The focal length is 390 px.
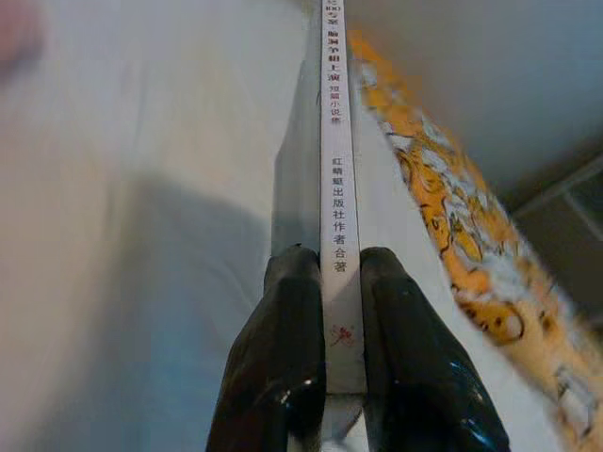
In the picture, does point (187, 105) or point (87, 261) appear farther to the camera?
point (187, 105)

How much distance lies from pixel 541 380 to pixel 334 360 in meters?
0.643

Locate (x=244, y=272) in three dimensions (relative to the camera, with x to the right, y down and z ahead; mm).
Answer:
(-49, 36, 308)

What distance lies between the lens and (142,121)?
324 millimetres

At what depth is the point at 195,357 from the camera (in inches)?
9.40

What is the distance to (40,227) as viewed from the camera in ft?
0.718

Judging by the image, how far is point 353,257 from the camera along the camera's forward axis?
3.42 inches

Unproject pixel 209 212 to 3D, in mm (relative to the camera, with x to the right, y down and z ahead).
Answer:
(-79, -13, 319)

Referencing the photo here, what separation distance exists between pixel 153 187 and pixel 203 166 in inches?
2.52

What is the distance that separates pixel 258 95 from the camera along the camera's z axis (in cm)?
48.8

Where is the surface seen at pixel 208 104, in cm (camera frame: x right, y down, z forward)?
(-10.3, -13.2, 40.6)

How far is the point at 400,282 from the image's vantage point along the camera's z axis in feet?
0.245

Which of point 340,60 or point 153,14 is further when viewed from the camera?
point 153,14

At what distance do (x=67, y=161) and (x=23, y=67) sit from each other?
0.273ft

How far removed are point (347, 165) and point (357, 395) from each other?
5.6cm

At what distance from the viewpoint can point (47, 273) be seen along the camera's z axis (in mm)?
208

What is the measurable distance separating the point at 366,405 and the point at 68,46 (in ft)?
1.202

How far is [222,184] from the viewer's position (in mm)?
350

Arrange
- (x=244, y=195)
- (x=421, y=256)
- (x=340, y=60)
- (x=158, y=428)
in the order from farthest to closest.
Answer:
(x=421, y=256)
(x=244, y=195)
(x=158, y=428)
(x=340, y=60)

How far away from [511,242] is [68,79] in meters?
0.882

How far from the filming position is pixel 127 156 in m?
0.292

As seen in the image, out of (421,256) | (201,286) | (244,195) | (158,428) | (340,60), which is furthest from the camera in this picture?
(421,256)

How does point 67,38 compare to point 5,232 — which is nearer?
point 5,232
